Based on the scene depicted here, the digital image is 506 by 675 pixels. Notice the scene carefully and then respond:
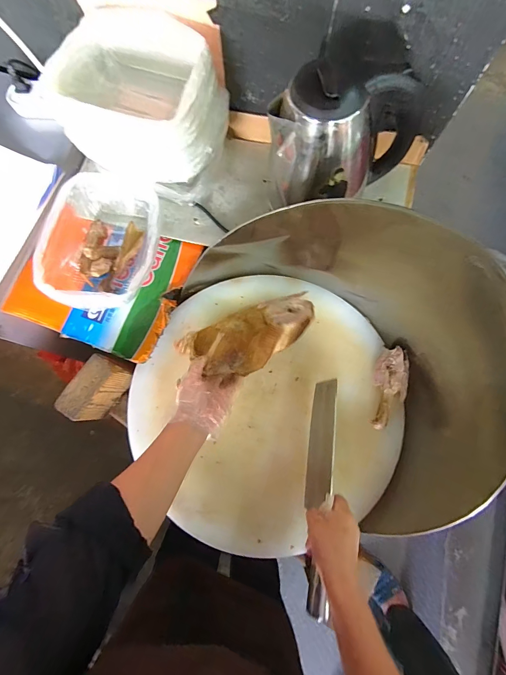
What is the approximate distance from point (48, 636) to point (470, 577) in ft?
5.21

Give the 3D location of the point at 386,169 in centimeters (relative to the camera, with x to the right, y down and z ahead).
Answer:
(21.2, -26.6, 52.3)

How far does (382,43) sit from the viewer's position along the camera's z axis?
0.45 m

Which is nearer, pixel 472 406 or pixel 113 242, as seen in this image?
pixel 472 406

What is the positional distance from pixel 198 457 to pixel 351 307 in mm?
380

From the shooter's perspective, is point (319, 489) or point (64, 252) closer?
point (319, 489)

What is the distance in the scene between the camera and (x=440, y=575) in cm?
122.9

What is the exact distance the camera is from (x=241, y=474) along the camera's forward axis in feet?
1.86

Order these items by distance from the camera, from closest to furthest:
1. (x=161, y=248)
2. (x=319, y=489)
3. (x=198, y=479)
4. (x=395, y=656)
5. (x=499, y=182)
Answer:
1. (x=319, y=489)
2. (x=198, y=479)
3. (x=161, y=248)
4. (x=395, y=656)
5. (x=499, y=182)

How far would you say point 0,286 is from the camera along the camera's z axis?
0.56 m

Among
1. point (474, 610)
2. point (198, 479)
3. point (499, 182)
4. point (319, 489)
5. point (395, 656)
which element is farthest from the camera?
point (499, 182)

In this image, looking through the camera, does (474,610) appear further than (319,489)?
Yes

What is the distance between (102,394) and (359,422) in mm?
440

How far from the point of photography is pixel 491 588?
120.8 centimetres

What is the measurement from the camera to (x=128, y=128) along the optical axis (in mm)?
531

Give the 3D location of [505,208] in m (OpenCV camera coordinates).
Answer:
(1.331, -0.679, 1.732)

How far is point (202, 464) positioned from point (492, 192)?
2069 millimetres

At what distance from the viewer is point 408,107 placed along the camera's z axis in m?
0.42

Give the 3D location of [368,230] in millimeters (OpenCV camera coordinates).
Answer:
(195, -180, 554)

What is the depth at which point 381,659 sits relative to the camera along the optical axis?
1.088 ft

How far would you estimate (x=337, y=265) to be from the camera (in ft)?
1.99

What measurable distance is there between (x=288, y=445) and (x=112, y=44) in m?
0.73

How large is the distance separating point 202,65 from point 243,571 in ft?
3.94
